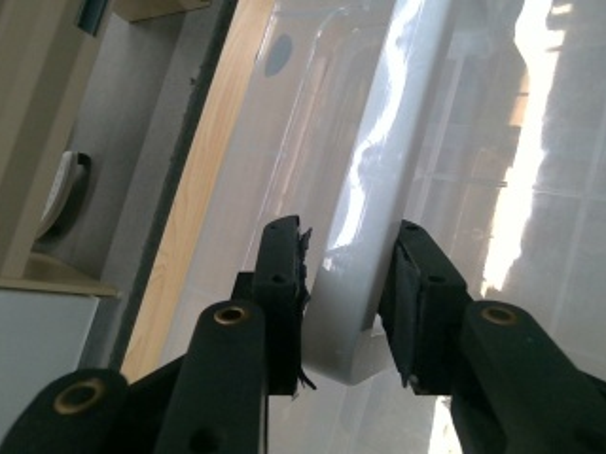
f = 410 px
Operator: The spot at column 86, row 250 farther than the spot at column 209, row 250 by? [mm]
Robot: Approximately 1194 mm
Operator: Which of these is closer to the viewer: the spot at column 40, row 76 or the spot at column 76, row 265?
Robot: The spot at column 40, row 76
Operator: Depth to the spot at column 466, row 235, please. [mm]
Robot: Approximately 290 mm
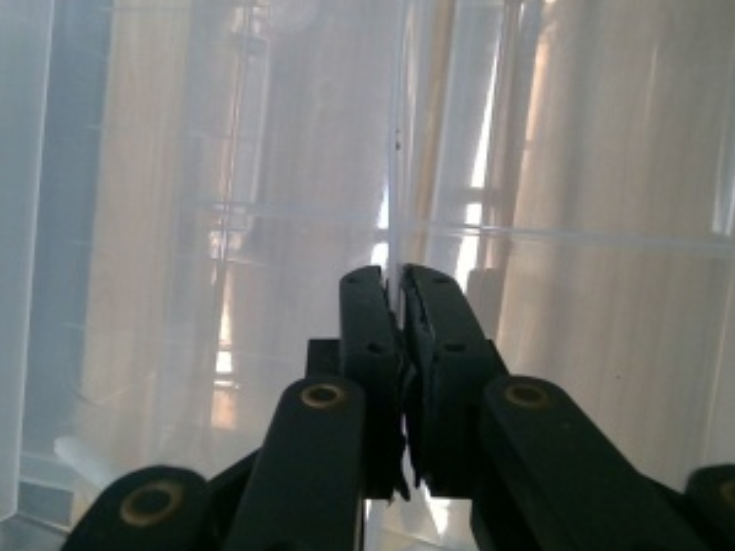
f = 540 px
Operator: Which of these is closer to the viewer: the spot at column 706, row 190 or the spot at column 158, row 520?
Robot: The spot at column 158, row 520
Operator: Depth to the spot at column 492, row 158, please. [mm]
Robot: Approximately 274 mm
